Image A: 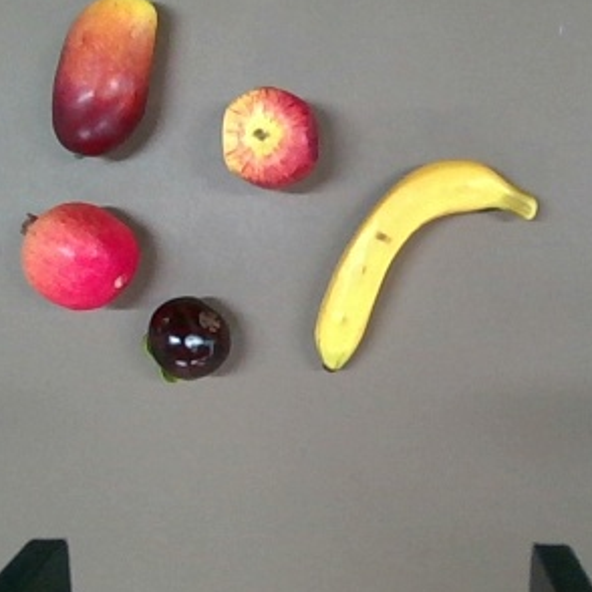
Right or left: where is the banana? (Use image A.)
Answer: right
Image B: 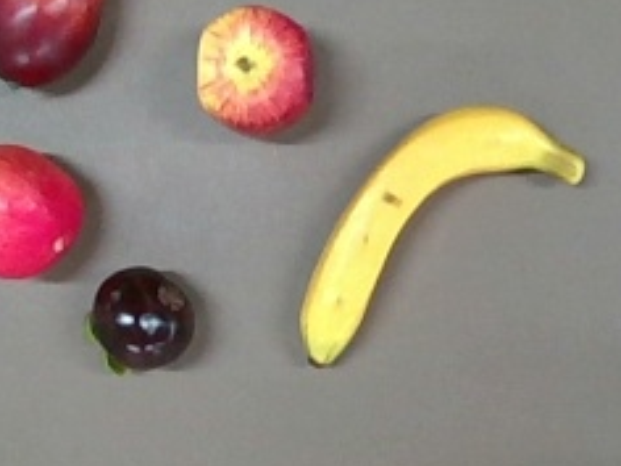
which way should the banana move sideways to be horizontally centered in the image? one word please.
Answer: left
